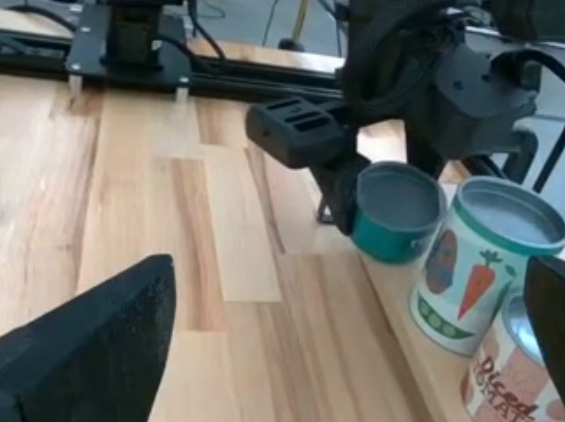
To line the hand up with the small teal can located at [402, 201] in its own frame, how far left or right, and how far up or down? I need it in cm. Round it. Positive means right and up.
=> 6, -10
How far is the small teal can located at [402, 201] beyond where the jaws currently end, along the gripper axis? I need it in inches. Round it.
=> 11
